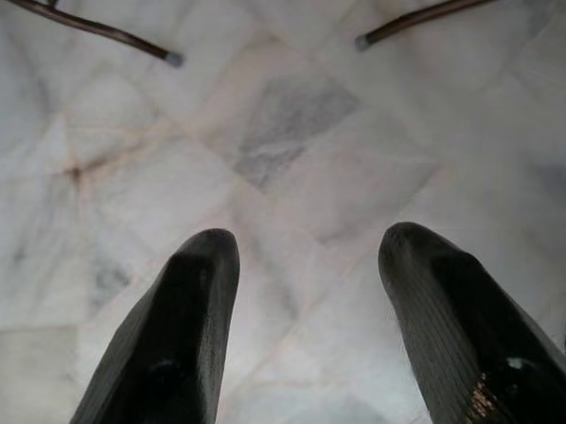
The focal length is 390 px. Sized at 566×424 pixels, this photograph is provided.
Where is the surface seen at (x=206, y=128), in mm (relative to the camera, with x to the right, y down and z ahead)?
(-156, -171, 777)

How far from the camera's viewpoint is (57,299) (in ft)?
2.64

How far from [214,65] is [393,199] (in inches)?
18.02

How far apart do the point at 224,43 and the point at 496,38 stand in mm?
583

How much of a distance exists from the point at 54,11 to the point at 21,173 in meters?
0.36

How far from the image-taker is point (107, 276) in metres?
0.78

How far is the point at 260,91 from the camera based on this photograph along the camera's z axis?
2.524 feet

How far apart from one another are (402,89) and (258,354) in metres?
0.59

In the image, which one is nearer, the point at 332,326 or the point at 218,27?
the point at 332,326

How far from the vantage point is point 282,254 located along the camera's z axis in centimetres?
70.6

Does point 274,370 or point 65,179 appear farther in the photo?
point 65,179

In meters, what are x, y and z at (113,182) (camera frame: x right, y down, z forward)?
(-0.359, -0.063, 0.799)

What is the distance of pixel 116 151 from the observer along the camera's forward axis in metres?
0.80

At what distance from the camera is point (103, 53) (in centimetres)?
82.9

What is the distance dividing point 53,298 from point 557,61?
1191 mm

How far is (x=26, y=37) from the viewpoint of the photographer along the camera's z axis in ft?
2.84

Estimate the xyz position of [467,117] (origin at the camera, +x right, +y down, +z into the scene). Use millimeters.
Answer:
(379, -194, 786)

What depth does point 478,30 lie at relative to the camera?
2.684 ft

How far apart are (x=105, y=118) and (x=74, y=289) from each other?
0.37 metres

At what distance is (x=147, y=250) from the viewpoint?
0.77m

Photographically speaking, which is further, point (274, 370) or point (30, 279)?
point (30, 279)
